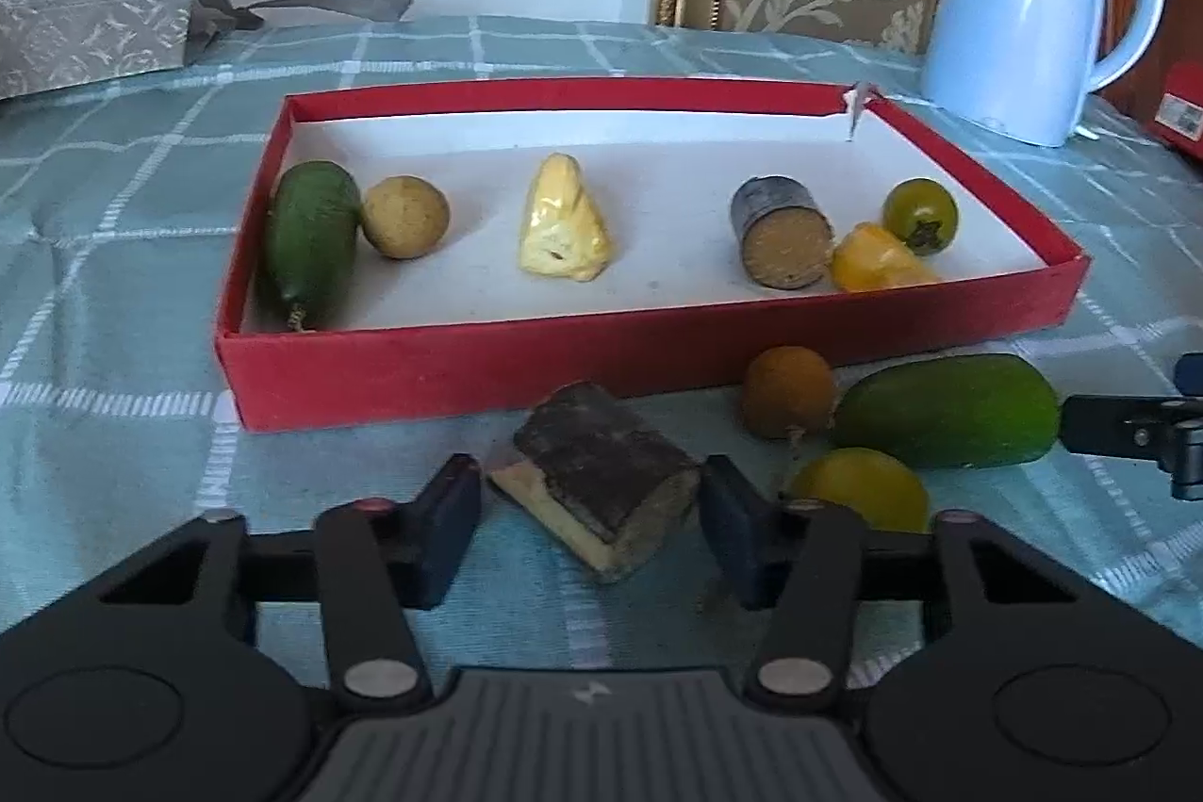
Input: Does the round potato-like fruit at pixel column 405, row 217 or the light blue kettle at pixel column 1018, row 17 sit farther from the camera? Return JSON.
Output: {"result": "light blue kettle"}
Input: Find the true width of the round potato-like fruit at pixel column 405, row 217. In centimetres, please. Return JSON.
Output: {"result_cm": 3.1}
